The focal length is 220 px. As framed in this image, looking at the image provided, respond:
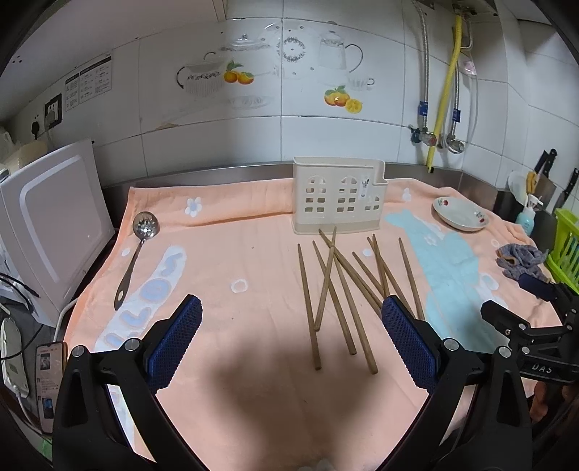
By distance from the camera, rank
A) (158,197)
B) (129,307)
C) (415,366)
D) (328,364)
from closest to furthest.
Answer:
(415,366)
(328,364)
(129,307)
(158,197)

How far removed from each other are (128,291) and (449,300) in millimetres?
519

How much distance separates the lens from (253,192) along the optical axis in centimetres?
47.8

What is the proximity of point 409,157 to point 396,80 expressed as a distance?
0.744 feet

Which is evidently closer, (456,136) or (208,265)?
(208,265)

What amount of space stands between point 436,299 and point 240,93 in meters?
0.537

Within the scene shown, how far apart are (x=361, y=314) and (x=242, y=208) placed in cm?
33.0

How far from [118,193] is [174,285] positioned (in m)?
0.317

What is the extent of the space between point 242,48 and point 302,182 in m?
0.331

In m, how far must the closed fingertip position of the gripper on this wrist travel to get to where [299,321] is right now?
0.155

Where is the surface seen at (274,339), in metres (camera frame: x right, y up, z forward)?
(-0.020, -0.124, 0.242)

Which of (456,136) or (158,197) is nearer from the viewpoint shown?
(158,197)

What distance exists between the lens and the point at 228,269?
0.350 meters

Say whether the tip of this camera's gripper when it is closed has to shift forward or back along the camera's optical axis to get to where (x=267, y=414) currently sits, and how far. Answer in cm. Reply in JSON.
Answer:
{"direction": "forward", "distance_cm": 3.1}

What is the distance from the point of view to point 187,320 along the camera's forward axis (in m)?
0.089

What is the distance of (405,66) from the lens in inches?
16.18

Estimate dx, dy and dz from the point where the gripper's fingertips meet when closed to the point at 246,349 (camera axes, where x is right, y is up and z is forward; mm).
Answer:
(-50, -97, 96)

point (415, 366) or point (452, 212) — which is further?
point (452, 212)

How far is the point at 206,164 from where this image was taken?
46.8 centimetres

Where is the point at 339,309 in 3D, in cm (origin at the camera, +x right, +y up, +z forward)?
(6.4, -9.9, 27.9)

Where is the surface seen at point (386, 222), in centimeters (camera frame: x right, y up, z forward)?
(22.5, 2.8, 49.6)

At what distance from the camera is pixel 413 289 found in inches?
12.03

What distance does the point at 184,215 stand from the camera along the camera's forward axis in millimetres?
460

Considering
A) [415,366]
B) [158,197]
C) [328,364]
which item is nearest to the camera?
[415,366]

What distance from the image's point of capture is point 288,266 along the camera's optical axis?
35.9 centimetres

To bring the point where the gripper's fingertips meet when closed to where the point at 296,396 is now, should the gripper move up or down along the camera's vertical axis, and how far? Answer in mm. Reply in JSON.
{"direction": "down", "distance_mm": 128}

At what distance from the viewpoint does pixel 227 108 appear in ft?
1.354
